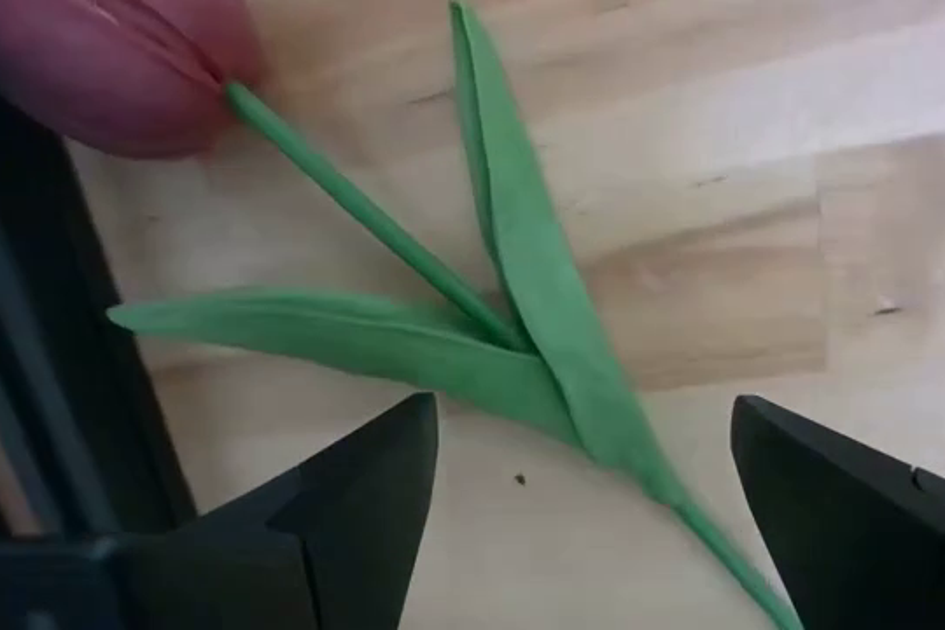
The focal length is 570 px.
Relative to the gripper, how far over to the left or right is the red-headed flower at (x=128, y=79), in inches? left 2.9
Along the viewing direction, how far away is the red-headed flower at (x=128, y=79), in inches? 3.4
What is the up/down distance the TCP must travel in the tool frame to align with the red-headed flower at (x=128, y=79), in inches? up 2.4
